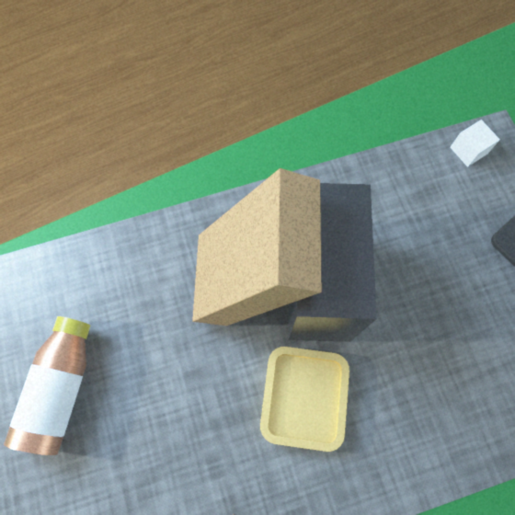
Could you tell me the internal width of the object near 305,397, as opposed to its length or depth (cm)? 6
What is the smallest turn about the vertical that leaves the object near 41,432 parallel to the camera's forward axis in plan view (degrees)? 12
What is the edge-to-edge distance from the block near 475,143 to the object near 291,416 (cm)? 25
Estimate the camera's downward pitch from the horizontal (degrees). 72
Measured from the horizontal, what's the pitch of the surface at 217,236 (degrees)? 62
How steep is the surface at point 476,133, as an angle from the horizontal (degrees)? 0
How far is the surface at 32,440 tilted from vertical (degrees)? 71
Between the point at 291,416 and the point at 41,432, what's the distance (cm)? 21
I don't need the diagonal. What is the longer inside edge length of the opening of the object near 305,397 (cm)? 7
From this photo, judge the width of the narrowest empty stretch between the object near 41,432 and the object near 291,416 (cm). 16
